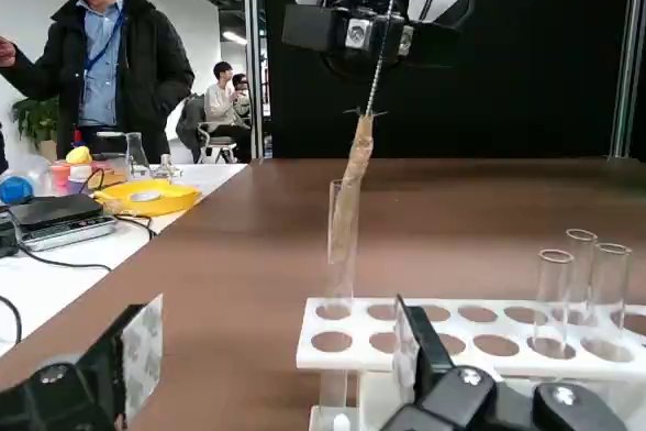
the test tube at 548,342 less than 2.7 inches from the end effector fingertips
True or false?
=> False.
